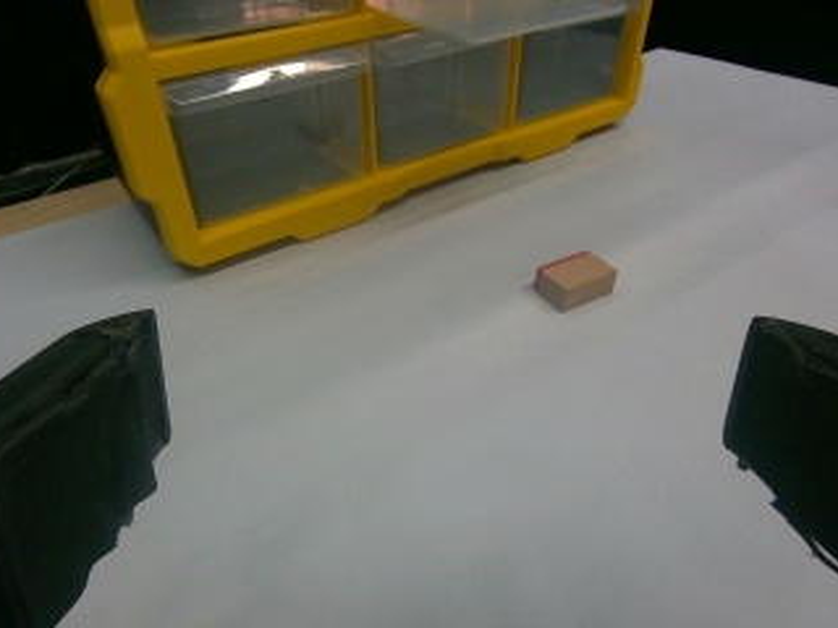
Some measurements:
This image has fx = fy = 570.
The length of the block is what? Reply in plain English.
Along its longest axis, the block measures 42 mm.
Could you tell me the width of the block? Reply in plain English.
The block is approximately 27 mm in width.
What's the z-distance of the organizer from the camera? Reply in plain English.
Relative to the camera, the organizer sits at a depth of 351 mm.
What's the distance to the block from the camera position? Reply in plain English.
From the viewpoint of this photo, the block is 293 mm away.
